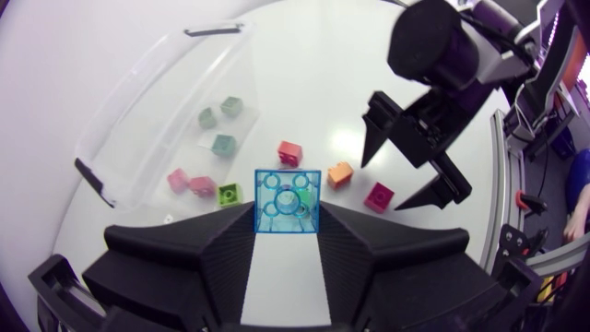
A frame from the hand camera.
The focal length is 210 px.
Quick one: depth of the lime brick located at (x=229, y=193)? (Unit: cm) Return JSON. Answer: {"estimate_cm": 29.7}
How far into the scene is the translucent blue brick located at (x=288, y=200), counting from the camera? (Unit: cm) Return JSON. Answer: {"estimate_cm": 9.9}
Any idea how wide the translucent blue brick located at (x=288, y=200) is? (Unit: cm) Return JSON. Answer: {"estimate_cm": 3.1}
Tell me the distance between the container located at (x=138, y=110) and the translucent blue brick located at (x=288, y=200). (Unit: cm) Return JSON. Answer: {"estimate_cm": 31.7}
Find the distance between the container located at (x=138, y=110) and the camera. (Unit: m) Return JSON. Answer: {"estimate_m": 0.279}
